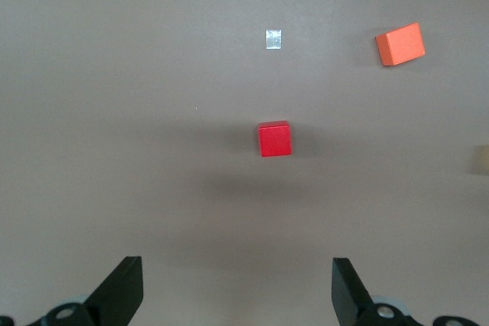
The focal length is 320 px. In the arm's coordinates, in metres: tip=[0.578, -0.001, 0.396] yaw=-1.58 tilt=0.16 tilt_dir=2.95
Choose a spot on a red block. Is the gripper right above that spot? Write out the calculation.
Red block: pixel (274, 138)
Going straight down, the gripper lands at: (259, 125)
Offset right in the image ≈ 0.024 m
Offset up in the image ≈ -0.017 m
Image right, in the arm's axes = (cos(yaw), sin(yaw)) = (cos(-1.58), sin(-1.58)) = (-0.009, -1.000)
Image up, in the arm's axes = (-sin(yaw), cos(yaw)) = (1.000, -0.009)
Move = offset right · image right + offset up · image up = 0.024 · (-0.009, -1.000) + (-0.017) · (1.000, -0.009) = (-0.017, -0.024) m
Target = tip + move = (0.578, -0.001) + (-0.017, -0.024) = (0.561, -0.025) m
Length of the move = √((-0.017)² + (-0.024)²) = 0.029 m
Lined up (within 0.02 m)? 0.029 ≥ 0.02, so no
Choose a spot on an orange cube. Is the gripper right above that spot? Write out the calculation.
Orange cube: pixel (401, 45)
Going straight down, the gripper lands at: (259, 125)
Offset right in the image ≈ 0.213 m
Offset up in the image ≈ 0.124 m
Image right, in the arm's axes = (cos(yaw), sin(yaw)) = (cos(-1.58), sin(-1.58)) = (-0.009, -1.000)
Image up, in the arm's axes = (-sin(yaw), cos(yaw)) = (1.000, -0.009)
Move = offset right · image right + offset up · image up = 0.213 · (-0.009, -1.000) + 0.124 · (1.000, -0.009) = (0.122, -0.214) m
Target = tip + move = (0.578, -0.001) + (0.122, -0.214) = (0.700, -0.215) m
Length of the move = √(0.122² + (-0.214)²) = 0.246 m
Lined up (within 0.02 m)? 0.246 ≥ 0.02, so no
